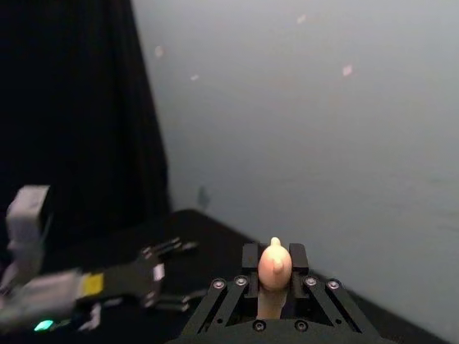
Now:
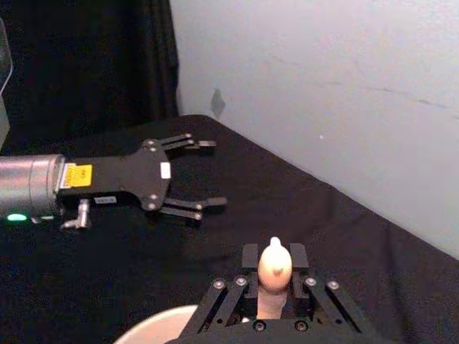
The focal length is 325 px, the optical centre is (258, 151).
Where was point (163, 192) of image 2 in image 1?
[157, 290]
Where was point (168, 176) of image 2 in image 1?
[161, 277]
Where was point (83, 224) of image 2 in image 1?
[96, 324]
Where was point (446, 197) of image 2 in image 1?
[387, 266]
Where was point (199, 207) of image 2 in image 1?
[185, 300]
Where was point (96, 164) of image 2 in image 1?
[105, 273]
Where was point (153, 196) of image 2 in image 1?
[150, 295]
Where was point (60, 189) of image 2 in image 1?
[79, 297]
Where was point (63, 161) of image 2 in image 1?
[81, 273]
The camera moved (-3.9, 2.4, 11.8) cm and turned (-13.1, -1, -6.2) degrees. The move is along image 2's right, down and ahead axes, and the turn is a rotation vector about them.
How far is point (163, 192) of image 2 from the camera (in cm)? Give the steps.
Match in image 1: (157, 290)
Lens distortion: small
Without the rotation = (157, 290) rotated by (13.1, 1, 6.2) degrees = (160, 198)
Disparity in y = 198 - 192 = 6 px, too small to triangulate
Depth by eye: about 29.5 cm
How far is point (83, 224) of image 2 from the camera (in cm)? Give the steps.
Match in image 1: (96, 324)
Lens distortion: small
Without the rotation = (96, 324) rotated by (13.1, 1, 6.2) degrees = (103, 221)
Disparity in x = 103 - 83 = 20 px
Pixels from centre = 103 - 258 = -155 px
Depth = (focal length * move right - pixels from centre * move ahead) / disparity = (325 * (-3.9) - (-155) * 11.8) / 20 = (-1267.5 - (-1829)) / 20 = 561.5 / 20 = 28.1 cm
